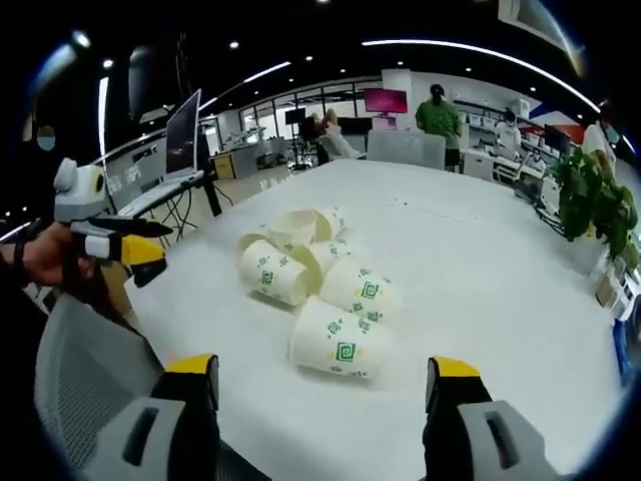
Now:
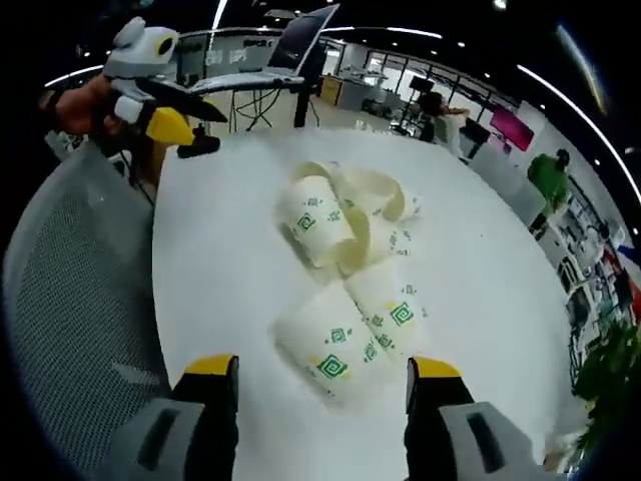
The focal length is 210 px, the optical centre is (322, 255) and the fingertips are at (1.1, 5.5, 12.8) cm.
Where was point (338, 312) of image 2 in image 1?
[322, 313]
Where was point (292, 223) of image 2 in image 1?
[259, 285]
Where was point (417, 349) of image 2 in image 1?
[398, 306]
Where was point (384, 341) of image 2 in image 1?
[372, 316]
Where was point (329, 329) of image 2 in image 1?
[324, 327]
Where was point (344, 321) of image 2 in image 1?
[330, 316]
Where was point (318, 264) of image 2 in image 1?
[295, 302]
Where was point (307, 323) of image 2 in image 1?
[306, 332]
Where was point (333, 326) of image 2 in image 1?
[326, 324]
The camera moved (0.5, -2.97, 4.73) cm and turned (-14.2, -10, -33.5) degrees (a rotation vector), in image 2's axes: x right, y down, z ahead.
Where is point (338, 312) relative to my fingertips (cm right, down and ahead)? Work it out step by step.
In image 1: (322, 313)
Lens distortion: small
With the camera's turn undone = (322, 313) rotated by (14.2, 10, 33.5) degrees = (340, 263)
Disparity in y = 263 - 312 = -49 px
Pixels from centre = 263 - 255 = 8 px
Depth = (focal length · move down - pixels from centre · move ahead) / disparity = (210 · (-2.97) - 8 · 4.73) / (-49) = (-623.7 - 37.84) / (-49) = -661.54 / (-49) = 13.5 cm
Right of the camera = (x - centre x) · depth / focal length = (338 - 322) · 13.5 / 210 = 1.0 cm
Down from the camera = (y - centre y) · depth / focal length = (312 - 255) · 13.5 / 210 = 3.7 cm
Offset = (right, down, depth) - fingertips = (1.0, 3.7, 13.5) - (1.1, 5.5, 12.8) = (-0.1, -1.8, 0.7) cm
Between the fingers? no
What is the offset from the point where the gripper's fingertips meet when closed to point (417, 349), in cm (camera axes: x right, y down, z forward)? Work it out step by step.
In image 1: (398, 306)
Lens distortion: too large to triangulate
Depth ≈ 15.3 cm
Right of the camera ≈ 8.1 cm
Down from the camera ≈ 7.9 cm
Offset = (right, down, depth) - fingertips = (8.1, 7.9, 15.3) - (1.1, 5.5, 12.8) = (7.0, 2.4, 2.5) cm
Between the fingers? no
